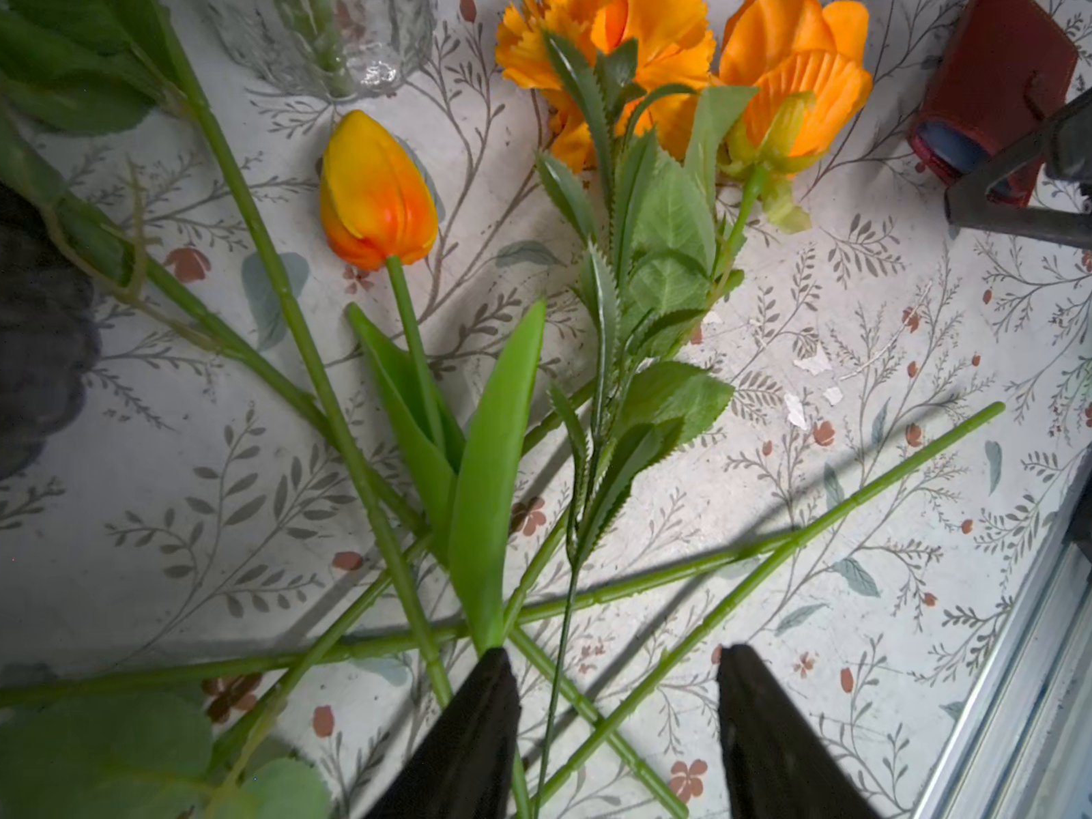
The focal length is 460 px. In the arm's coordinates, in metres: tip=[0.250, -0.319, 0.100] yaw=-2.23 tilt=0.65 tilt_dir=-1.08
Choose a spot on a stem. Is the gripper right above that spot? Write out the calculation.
Stem: at (392, 263)
Spot straight below the gripper: (545, 575)
Offset right in the picture ≈ -0.054 m
Offset up in the picture ≈ 0.100 m
Picture right, in the arm's axes = (cos(yaw), sin(yaw)) = (cos(-2.23), sin(-2.23)) = (-0.612, -0.790)
Picture up, in the arm's axes = (-sin(yaw), cos(yaw)) = (0.790, -0.612)
Move = offset right * picture right + offset up * picture up = -0.054 * (-0.612, -0.790) + 0.100 * (0.790, -0.612) = (0.112, -0.019) m
New position = tip + move = (0.250, -0.319) + (0.112, -0.019) = (0.362, -0.338) m
Length of the move = sqrt(0.112^2 + (-0.019)^2) = 0.114 m
Lined up (within 0.02 m)? 0.114 >= 0.02, so no
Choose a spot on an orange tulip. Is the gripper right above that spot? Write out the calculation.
Orange tulip: at (378, 206)
Spot straight below the gripper: (545, 575)
Offset right in the picture ≈ -0.058 m
Offset up in the picture ≈ 0.113 m
Picture right, in the arm's axes = (cos(yaw), sin(yaw)) = (cos(-2.23), sin(-2.23)) = (-0.612, -0.790)
Picture up, in the arm's axes = (-sin(yaw), cos(yaw)) = (0.790, -0.612)
Move = offset right * picture right + offset up * picture up = -0.058 * (-0.612, -0.790) + 0.113 * (0.790, -0.612) = (0.125, -0.023) m
New position = tip + move = (0.250, -0.319) + (0.125, -0.023) = (0.375, -0.342) m
Length of the move = sqrt(0.125^2 + (-0.023)^2) = 0.127 m
Lined up (within 0.02 m)? 0.127 >= 0.02, so no
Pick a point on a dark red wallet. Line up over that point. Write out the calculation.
Dark red wallet: at (1002, 78)
Spot straight below the gripper: (545, 575)
Offset right in the picture ≈ 0.229 m
Offset up in the picture ≈ 0.225 m
Picture right, in the arm's axes = (cos(yaw), sin(yaw)) = (cos(-2.23), sin(-2.23)) = (-0.612, -0.790)
Picture up, in the arm's axes = (-sin(yaw), cos(yaw)) = (0.790, -0.612)
Move = offset right * picture right + offset up * picture up = 0.229 * (-0.612, -0.790) + 0.225 * (0.790, -0.612) = (0.038, -0.319) m
New position = tip + move = (0.250, -0.319) + (0.038, -0.319) = (0.288, -0.638) m
Length of the move = sqrt(0.038^2 + (-0.319)^2) = 0.321 m
Lined up to begin with (within 0.02 m)? 0.321 >= 0.02, so no
